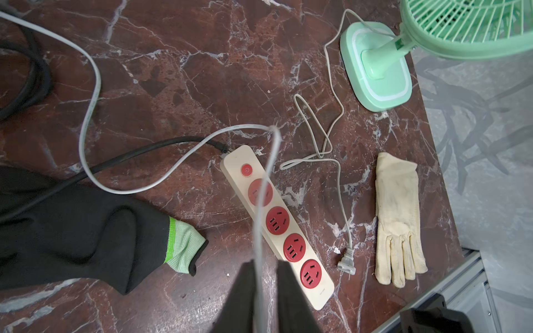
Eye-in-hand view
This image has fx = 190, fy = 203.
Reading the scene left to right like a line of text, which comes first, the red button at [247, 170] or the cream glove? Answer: The red button.
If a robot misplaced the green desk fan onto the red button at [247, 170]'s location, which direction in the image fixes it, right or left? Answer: Right.
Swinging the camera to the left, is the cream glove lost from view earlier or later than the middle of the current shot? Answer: Earlier.
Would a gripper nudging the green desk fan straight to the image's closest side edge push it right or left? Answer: Right.
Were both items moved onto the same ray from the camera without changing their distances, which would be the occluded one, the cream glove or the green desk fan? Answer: The cream glove.
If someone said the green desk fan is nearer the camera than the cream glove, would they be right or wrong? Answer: Right.
